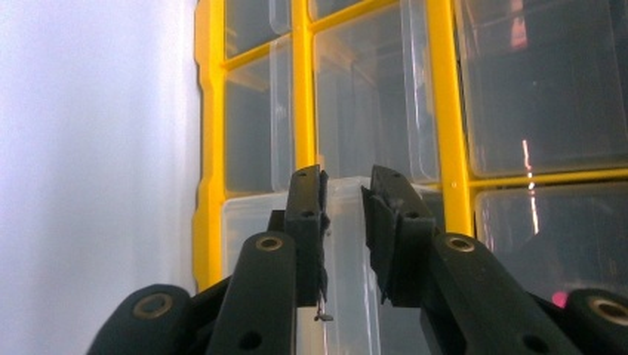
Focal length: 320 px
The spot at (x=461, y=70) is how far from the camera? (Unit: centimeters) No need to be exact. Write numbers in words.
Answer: eighteen centimetres
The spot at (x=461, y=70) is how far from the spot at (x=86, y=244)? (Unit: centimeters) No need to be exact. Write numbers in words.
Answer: twenty-five centimetres
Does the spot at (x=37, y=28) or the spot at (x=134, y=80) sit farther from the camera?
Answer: the spot at (x=134, y=80)
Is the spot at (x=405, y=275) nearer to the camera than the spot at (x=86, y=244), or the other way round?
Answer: the spot at (x=405, y=275)
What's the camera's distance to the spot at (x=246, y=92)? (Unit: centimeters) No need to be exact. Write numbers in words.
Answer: twenty-seven centimetres
